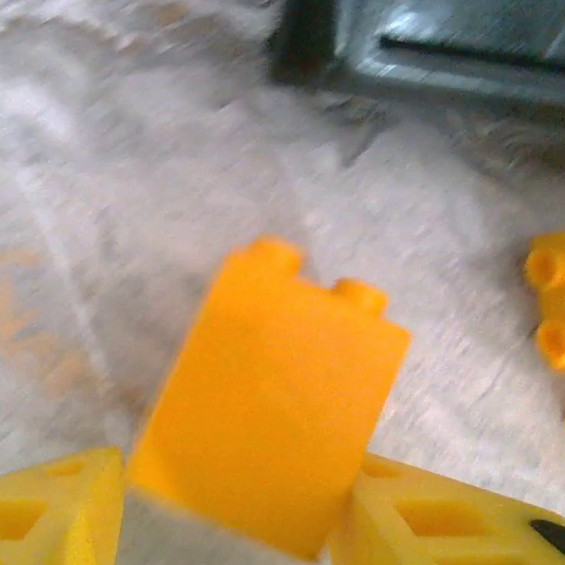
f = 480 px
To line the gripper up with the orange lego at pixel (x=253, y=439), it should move 0.5 centimeters right and 2.1 centimeters up.
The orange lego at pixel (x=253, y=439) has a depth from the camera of 7.2 centimeters.
